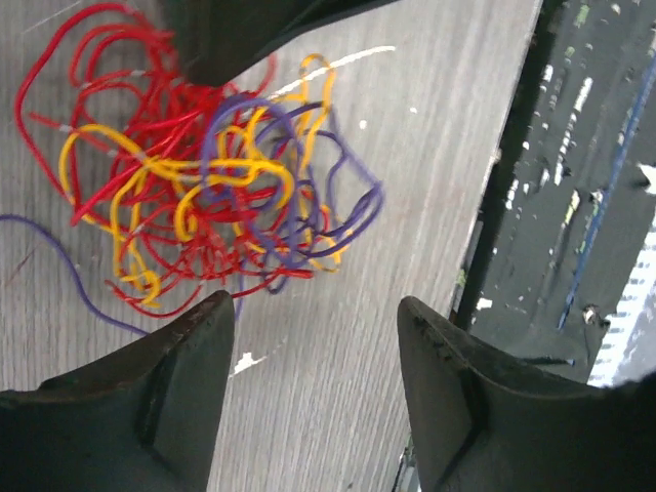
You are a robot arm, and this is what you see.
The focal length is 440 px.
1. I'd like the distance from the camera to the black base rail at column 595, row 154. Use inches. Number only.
8.7
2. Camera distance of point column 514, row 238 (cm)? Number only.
22.4
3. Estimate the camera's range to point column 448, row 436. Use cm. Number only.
8.9
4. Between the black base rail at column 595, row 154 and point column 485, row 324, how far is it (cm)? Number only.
10.2
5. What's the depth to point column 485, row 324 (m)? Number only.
0.236
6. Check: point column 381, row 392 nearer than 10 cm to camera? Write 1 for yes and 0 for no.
0
